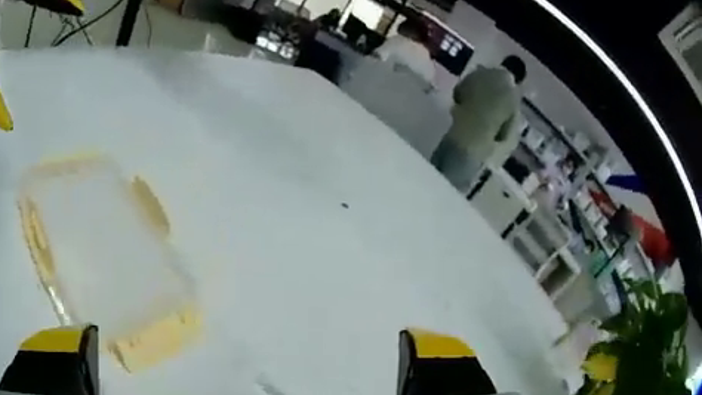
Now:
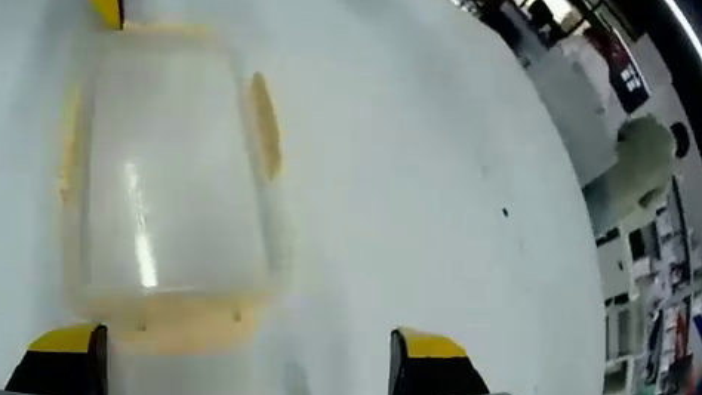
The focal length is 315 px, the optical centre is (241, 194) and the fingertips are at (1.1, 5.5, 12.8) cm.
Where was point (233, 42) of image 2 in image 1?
[110, 155]
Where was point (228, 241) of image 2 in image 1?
[156, 280]
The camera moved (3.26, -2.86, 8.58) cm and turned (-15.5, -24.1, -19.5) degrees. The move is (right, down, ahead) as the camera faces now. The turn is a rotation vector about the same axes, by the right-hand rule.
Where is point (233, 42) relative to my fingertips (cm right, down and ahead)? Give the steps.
Match in image 1: (110, 155)
Lens distortion: too large to triangulate
Depth by eye ≈ 21.3 cm
Right of the camera ≈ -0.6 cm
Down from the camera ≈ -11.3 cm
From the fingertips = (right, down, depth) - fingertips = (-0.6, -11.3, 21.3) - (1.1, 5.5, 12.8) = (-1.7, -16.8, 8.5) cm
Between the fingers? no
